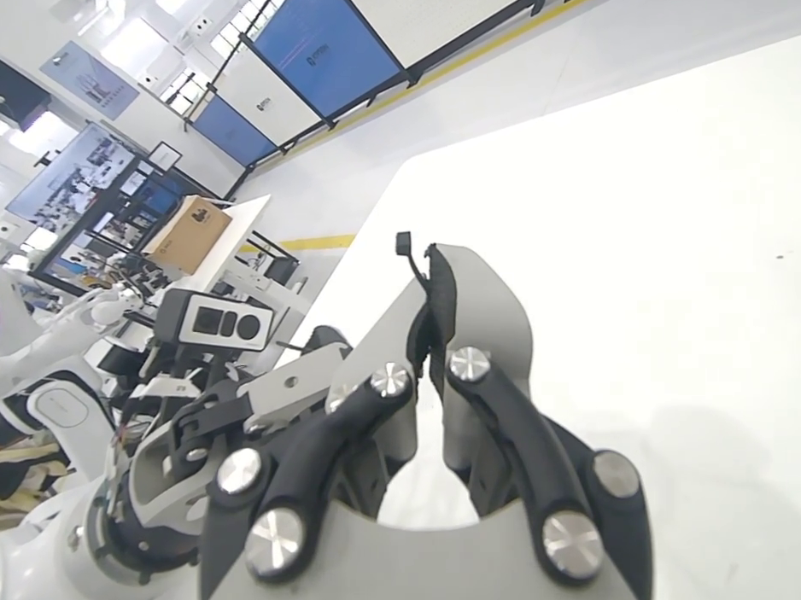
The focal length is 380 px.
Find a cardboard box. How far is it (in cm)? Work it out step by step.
Position in the image: (187, 238)
Edge pixels: (165, 266), (209, 202)
Size in pixels = √((209 - 165)² + (266 - 202)²) = 78 px
Real size ≈ 30.1 cm
Depth = focal length · real size / size in pixels = 380 · 30.1 / 78 = 146.6 cm
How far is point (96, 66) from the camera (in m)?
3.83
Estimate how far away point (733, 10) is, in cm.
137.1
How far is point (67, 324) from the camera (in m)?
1.05
